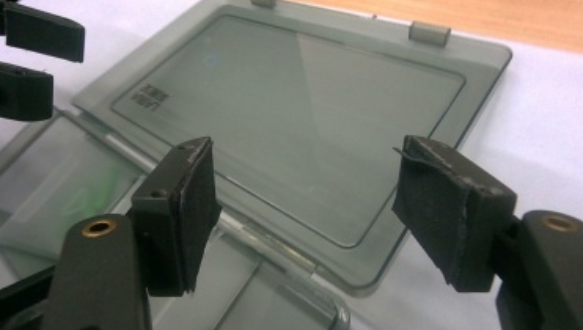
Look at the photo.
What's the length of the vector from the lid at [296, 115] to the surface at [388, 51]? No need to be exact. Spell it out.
Six centimetres.
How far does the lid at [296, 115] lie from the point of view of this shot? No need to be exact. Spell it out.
Nineteen centimetres.
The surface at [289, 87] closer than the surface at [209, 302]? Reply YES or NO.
NO.
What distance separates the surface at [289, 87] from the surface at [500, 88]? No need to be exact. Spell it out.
Eleven centimetres.
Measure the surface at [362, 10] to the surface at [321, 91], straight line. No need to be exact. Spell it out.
Ten centimetres.
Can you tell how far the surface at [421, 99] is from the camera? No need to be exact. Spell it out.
Seventeen centimetres.
